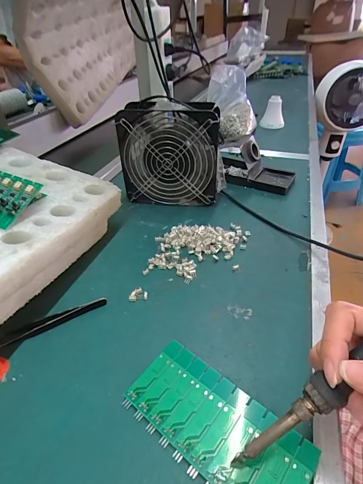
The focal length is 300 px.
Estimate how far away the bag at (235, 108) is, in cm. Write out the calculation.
Edges: (220, 64), (237, 140)
Actual size ≈ 19.2 cm
Size in pixels = √((237 − 220)² + (140 − 64)²) = 78 px
Depth = focal length × actual size ÷ size in pixels = 300 × 19.2 ÷ 78 = 73.8 cm
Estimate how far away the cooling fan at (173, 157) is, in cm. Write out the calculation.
Edges: (166, 97), (166, 205)
Actual size ≈ 17.0 cm
Size in pixels = 205 − 97 = 108 px
Depth = focal length × actual size ÷ size in pixels = 300 × 17.0 ÷ 108 = 47.2 cm
